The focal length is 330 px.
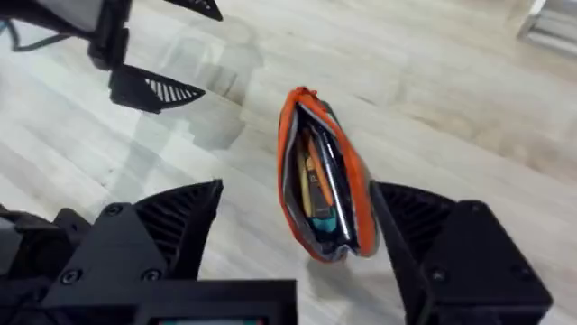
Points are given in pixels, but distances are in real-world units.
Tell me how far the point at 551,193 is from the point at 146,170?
566mm

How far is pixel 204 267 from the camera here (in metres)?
0.471

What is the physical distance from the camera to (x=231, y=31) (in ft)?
1.893

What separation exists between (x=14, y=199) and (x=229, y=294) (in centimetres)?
68.9

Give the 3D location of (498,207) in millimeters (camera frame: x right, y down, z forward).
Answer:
(250, 60, 400)

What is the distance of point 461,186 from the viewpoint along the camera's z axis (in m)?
0.417

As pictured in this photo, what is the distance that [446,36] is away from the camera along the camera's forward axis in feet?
1.571

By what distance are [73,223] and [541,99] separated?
70.9 centimetres

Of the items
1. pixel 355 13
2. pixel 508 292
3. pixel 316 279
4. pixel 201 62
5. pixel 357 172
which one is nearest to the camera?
pixel 508 292

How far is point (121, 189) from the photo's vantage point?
1.774ft

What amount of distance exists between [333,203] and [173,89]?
0.766 ft

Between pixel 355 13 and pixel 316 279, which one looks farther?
pixel 355 13

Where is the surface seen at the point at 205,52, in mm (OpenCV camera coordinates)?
(-153, -183, 577)

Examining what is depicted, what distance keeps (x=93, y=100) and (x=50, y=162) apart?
0.439 feet

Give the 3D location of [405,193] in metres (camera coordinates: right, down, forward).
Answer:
(0.054, 0.017, 0.157)

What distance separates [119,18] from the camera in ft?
1.134

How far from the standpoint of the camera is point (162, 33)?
613 mm

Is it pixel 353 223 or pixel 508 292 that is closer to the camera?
pixel 508 292

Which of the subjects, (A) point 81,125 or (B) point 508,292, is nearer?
(B) point 508,292

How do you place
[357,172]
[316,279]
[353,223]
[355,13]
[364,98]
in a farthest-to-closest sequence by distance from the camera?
[355,13], [364,98], [316,279], [353,223], [357,172]

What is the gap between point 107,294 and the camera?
0.102 metres

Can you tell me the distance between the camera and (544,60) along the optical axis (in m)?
0.436

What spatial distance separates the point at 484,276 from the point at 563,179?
15.22 inches
